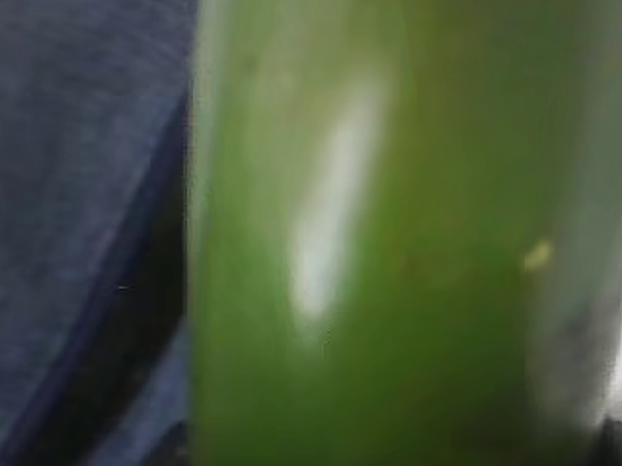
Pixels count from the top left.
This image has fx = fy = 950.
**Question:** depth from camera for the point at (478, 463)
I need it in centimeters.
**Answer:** 8.6 centimeters, roughly.

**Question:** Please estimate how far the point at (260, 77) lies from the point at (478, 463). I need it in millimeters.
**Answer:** Close to 39 millimeters.

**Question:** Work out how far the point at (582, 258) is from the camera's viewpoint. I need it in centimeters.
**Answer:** About 8.3 centimeters.

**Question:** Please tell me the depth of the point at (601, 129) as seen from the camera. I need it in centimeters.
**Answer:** Approximately 7.9 centimeters.

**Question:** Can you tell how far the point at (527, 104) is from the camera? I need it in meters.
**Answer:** Approximately 0.076 meters.

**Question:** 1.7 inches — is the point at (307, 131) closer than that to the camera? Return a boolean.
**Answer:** False

